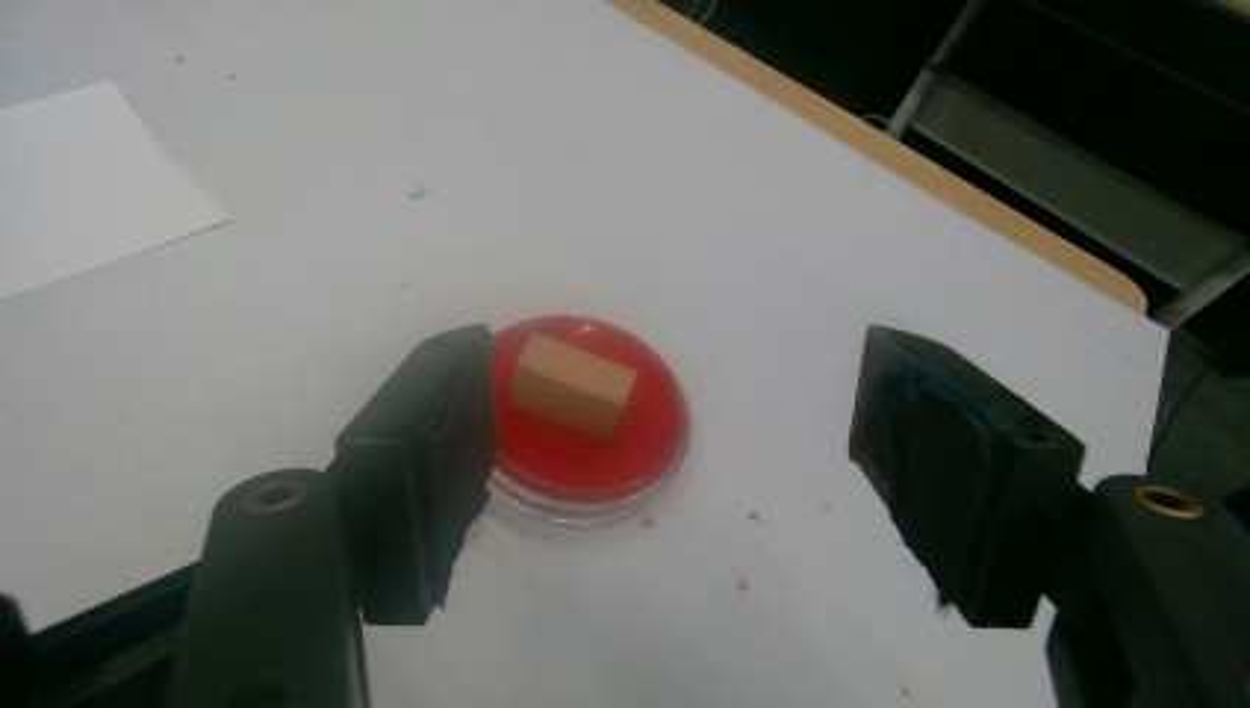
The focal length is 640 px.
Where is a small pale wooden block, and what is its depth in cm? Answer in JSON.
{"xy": [570, 387], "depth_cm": 19.3}
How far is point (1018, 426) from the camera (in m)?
0.071
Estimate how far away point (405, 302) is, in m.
0.246
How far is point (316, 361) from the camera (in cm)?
21.9
